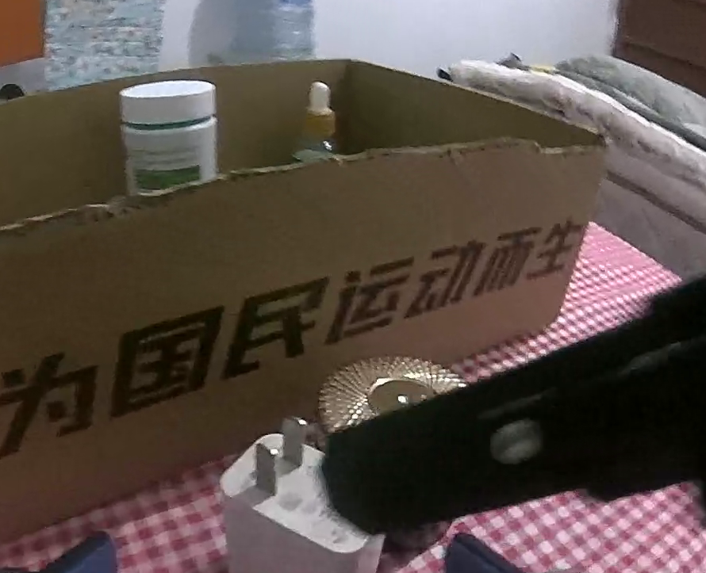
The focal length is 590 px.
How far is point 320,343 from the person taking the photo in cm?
22.0

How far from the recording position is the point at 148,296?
0.165m

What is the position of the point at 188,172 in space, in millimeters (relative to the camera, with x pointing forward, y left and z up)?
(319, 89, 66)

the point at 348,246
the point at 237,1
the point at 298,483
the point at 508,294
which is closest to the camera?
the point at 298,483

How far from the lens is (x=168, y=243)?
162mm

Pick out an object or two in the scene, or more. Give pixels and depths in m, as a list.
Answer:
- brown cardboard box [243, 307]: 0.189 m
- white charger [303, 536]: 0.135 m

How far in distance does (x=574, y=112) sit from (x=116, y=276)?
74.0 cm

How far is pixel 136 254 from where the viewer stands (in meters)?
0.156

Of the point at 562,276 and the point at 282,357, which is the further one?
the point at 562,276

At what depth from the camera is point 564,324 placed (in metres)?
0.339

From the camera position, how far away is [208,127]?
317 millimetres

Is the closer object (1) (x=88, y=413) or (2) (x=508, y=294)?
(1) (x=88, y=413)

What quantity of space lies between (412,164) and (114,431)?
0.443 ft

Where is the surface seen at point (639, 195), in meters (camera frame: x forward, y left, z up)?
(0.705, -0.373, 0.132)

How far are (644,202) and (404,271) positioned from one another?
603mm

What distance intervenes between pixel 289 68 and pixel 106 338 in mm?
299

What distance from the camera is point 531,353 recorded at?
0.309 m

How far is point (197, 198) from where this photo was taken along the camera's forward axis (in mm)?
160
